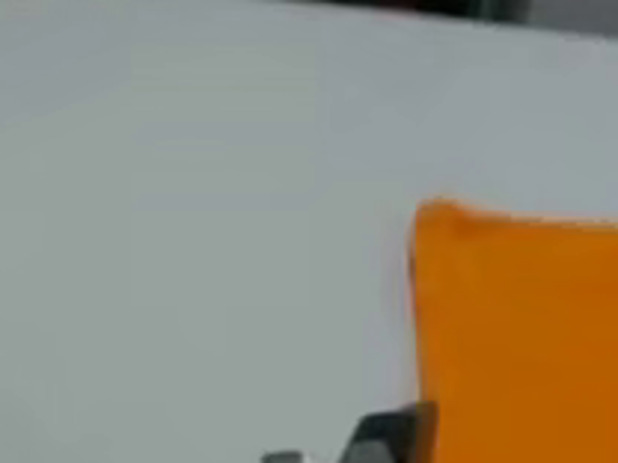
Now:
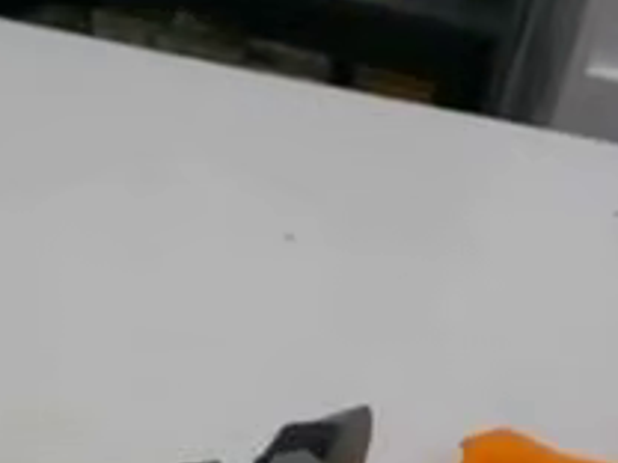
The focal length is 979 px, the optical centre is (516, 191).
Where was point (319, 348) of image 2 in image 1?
[334, 164]
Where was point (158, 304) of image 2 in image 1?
[234, 146]
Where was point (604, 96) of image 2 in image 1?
out of view
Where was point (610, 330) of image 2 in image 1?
[519, 147]
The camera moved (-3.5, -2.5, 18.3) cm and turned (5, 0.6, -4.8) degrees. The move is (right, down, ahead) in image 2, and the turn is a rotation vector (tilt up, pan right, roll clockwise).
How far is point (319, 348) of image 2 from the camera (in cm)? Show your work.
Match in image 1: (334, 164)
Lens distortion: small
Without the rotation = (334, 164) rotated by (-5, -0.6, 4.8) degrees = (323, 234)
Shift in y = 234 - 348 = -114 px
Pixels from centre = 234 - 191 = 43 px
Depth = (focal length × move down - pixels from centre × move ahead) / shift = (979 × (-2.5) - 43 × 18.3) / (-114) = (-2447.5 - 786.9) / (-114) = -3234.4 / (-114) = 28.4 cm
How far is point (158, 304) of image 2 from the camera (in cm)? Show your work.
Match in image 1: (234, 146)
Lens distortion: small
Without the rotation = (234, 146) rotated by (-5, -0.6, 4.8) degrees = (224, 207)
Shift in y = 207 - 304 = -97 px
Pixels from centre = 207 - 191 = 16 px
Depth = (focal length × move down - pixels from centre × move ahead) / shift = (979 × (-2.5) - 16 × 18.3) / (-97) = (-2447.5 - 292.8) / (-97) = -2740.3 / (-97) = 28.3 cm
